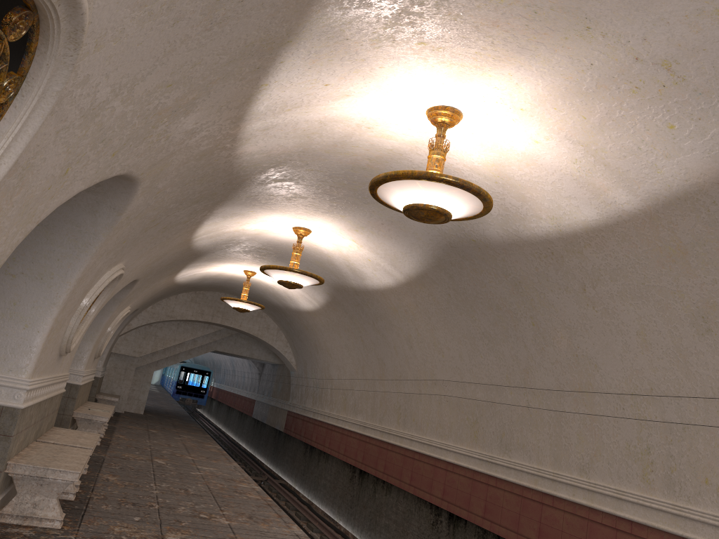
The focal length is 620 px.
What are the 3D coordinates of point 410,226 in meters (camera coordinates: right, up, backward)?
(0.65, 0.55, -7.98)

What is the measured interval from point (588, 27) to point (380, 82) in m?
1.52

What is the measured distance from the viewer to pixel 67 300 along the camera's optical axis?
5711 mm

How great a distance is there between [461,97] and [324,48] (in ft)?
4.58

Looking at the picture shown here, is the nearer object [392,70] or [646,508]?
[392,70]

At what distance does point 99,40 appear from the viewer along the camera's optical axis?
2356 millimetres

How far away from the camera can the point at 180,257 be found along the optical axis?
10.8m

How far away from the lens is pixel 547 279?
6723mm

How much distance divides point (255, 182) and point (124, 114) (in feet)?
12.4

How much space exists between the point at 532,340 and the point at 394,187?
139 inches

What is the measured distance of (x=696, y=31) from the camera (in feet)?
11.7

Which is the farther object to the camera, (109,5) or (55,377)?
(55,377)

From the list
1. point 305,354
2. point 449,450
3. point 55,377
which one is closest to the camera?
point 55,377

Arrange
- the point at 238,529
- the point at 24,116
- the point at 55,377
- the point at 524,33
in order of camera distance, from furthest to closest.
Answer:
the point at 55,377 > the point at 238,529 > the point at 524,33 > the point at 24,116

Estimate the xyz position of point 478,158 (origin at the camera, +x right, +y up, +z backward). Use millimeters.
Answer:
(1106, 1034, -5785)

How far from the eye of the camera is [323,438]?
15.5 metres

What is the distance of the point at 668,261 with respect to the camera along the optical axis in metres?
5.23

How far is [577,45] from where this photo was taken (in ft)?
13.0

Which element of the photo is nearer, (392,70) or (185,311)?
(392,70)

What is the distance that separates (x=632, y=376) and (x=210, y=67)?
487 centimetres

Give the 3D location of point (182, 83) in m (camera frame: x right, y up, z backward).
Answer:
(-0.98, 1.03, -3.44)

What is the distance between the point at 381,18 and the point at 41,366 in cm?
460

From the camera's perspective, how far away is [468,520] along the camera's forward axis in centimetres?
857
